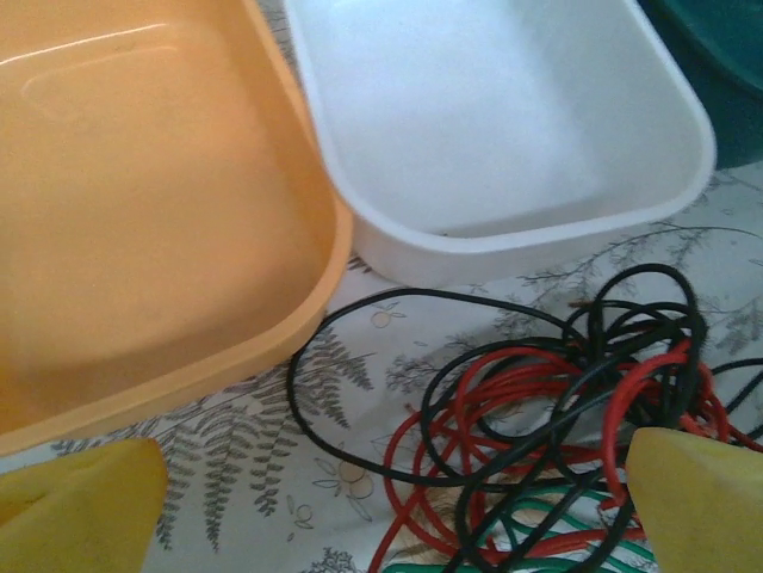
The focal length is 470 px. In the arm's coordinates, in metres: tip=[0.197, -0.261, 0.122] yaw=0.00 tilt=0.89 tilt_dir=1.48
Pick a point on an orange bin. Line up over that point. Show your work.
Orange bin: at (175, 227)
Spot straight below the gripper: (365, 478)
Offset right in the picture ≈ -0.093 m
Offset up in the picture ≈ 0.113 m
Picture right, in the arm's axes = (cos(yaw), sin(yaw)) = (cos(0.00), sin(0.00)) = (1.000, 0.000)
Picture up, in the arm's axes = (-sin(yaw), cos(yaw)) = (0.000, 1.000)
Move = offset right × picture right + offset up × picture up = -0.093 × (1.000, 0.000) + 0.113 × (0.000, 1.000) = (-0.093, 0.113) m
Target = tip + move = (0.197, -0.261) + (-0.093, 0.113) = (0.104, -0.148) m
Length of the move = √((-0.093)² + 0.113²) = 0.146 m
Lined up before moving (within 0.02 m)? 0.146 ≥ 0.02, so no
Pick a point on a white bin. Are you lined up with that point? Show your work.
White bin: at (498, 136)
Spot straight below the gripper: (365, 478)
Offset right in the picture ≈ 0.073 m
Offset up in the picture ≈ 0.177 m
Picture right, in the arm's axes = (cos(yaw), sin(yaw)) = (cos(0.00), sin(0.00)) = (1.000, 0.000)
Picture up, in the arm's axes = (-sin(yaw), cos(yaw)) = (0.000, 1.000)
Move = offset right × picture right + offset up × picture up = 0.073 × (1.000, 0.000) + 0.177 × (0.000, 1.000) = (0.073, 0.177) m
Target = tip + move = (0.197, -0.261) + (0.073, 0.177) = (0.270, -0.084) m
Length of the move = √(0.073² + 0.177²) = 0.191 m
Lined up (within 0.02 m)? 0.191 ≥ 0.02, so no
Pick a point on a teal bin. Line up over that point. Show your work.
Teal bin: at (713, 44)
Spot straight below the gripper: (365, 478)
Offset right in the picture ≈ 0.152 m
Offset up in the picture ≈ 0.178 m
Picture right, in the arm's axes = (cos(yaw), sin(yaw)) = (cos(0.00), sin(0.00)) = (1.000, 0.000)
Picture up, in the arm's axes = (-sin(yaw), cos(yaw)) = (0.000, 1.000)
Move = offset right × picture right + offset up × picture up = 0.152 × (1.000, 0.000) + 0.178 × (0.000, 1.000) = (0.152, 0.178) m
Target = tip + move = (0.197, -0.261) + (0.152, 0.178) = (0.349, -0.083) m
Length of the move = √(0.152² + 0.178²) = 0.234 m
Lined up before moving (within 0.02 m)? 0.234 ≥ 0.02, so no
